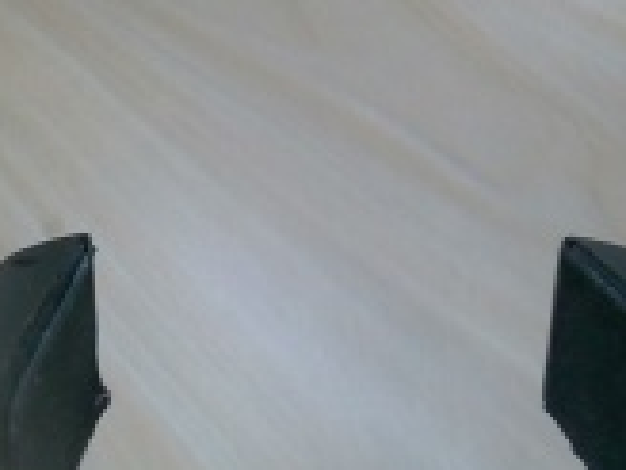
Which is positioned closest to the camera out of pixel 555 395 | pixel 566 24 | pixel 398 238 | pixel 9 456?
pixel 9 456

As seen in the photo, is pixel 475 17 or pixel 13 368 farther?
pixel 475 17

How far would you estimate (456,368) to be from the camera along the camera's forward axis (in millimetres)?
171

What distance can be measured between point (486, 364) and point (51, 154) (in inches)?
5.10

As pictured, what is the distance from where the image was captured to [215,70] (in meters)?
0.233

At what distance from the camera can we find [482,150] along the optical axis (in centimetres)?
20.1

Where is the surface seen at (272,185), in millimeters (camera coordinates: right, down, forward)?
(-10, -12, 206)

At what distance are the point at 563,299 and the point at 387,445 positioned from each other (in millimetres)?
74

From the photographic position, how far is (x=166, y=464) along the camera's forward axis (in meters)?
0.168

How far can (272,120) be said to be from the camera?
0.717ft

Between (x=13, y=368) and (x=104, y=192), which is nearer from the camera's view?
(x=13, y=368)

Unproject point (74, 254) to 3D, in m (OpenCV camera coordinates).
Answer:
(-0.029, 0.002, 0.097)

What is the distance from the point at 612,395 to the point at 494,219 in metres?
0.103

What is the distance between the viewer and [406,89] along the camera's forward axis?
0.216 metres

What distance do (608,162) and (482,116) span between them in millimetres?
32

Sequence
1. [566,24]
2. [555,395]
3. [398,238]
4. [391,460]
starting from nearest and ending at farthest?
[555,395]
[391,460]
[398,238]
[566,24]

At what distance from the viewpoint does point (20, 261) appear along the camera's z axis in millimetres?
95

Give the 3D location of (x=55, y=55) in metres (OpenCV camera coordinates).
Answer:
(-0.079, -0.055, 0.249)

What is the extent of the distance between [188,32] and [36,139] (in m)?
0.055

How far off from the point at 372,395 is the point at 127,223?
77 millimetres

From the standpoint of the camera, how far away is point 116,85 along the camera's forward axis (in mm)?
237

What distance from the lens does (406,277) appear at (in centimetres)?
18.5
